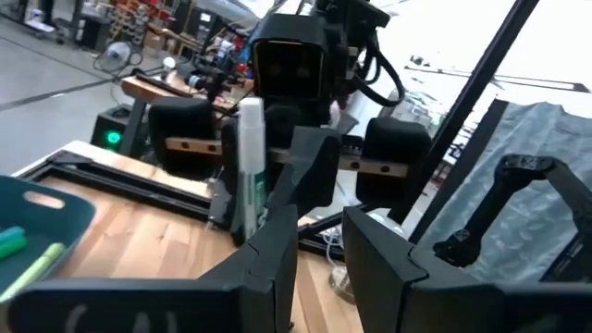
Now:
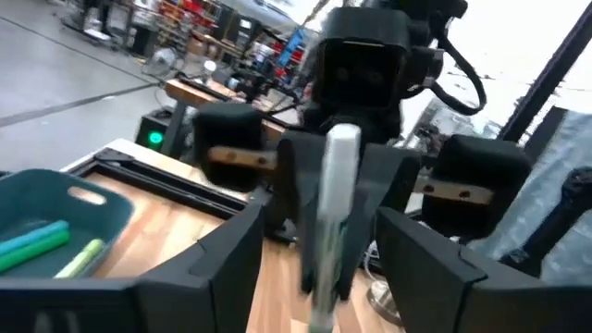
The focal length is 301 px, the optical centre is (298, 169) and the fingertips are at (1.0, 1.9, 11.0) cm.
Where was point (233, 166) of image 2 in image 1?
[186, 153]
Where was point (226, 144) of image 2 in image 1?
[179, 135]
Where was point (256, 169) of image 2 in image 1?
[207, 156]
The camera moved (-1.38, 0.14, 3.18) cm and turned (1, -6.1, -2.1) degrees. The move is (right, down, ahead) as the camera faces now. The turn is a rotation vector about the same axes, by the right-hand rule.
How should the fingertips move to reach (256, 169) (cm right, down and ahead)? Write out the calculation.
Same point in image 1: (207, 156)
Lens distortion: too large to triangulate
Estimated depth ≈ 20.7 cm
Right of the camera = (x - centre x) × depth / focal length = (256 - 298) × 20.7 / 301 = -2.9 cm
Down from the camera = (y - centre y) × depth / focal length = (169 - 169) × 20.7 / 301 = 0.0 cm
From the fingertips = (right, down, depth) - fingertips = (-2.9, 0.0, 20.7) - (1.0, 1.9, 11.0) = (-3.9, -1.9, 9.7) cm
Is that point where the fingertips would close? no
